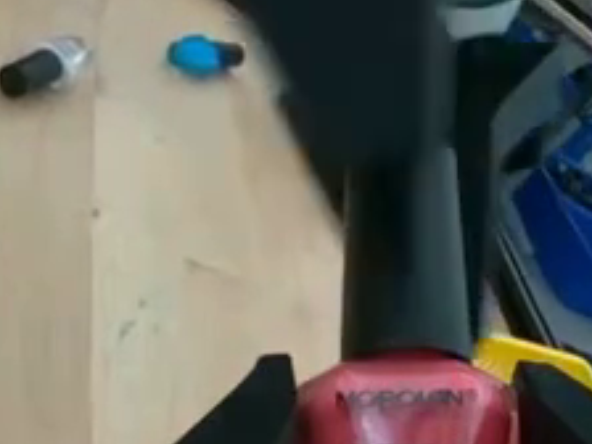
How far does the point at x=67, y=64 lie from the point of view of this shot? Looks like 420 millimetres.
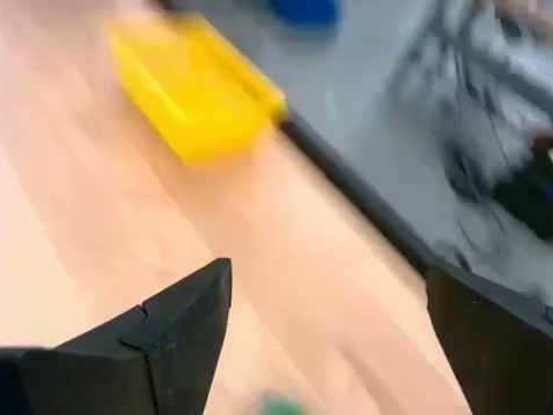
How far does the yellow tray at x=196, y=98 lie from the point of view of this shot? Looks like 415 millimetres.
